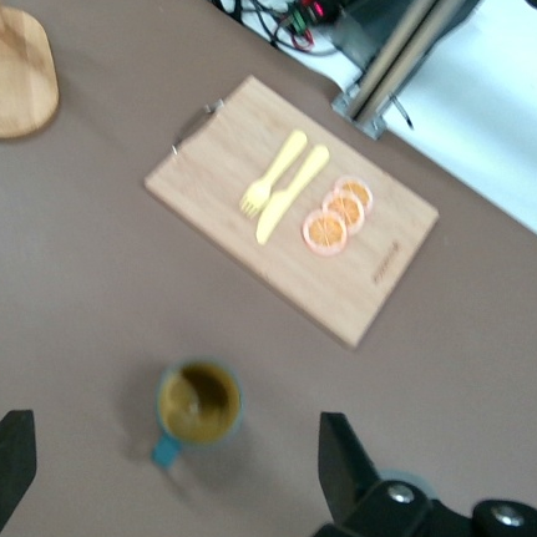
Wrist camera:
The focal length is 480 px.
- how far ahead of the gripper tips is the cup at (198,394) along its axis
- 355 millimeters in the pointing direction.
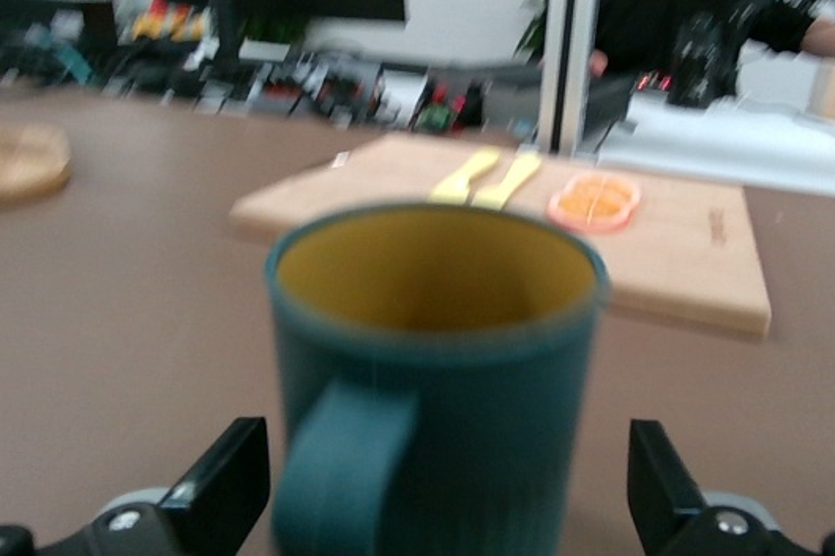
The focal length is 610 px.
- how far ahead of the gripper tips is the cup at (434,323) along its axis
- 24 millimeters in the pointing direction.
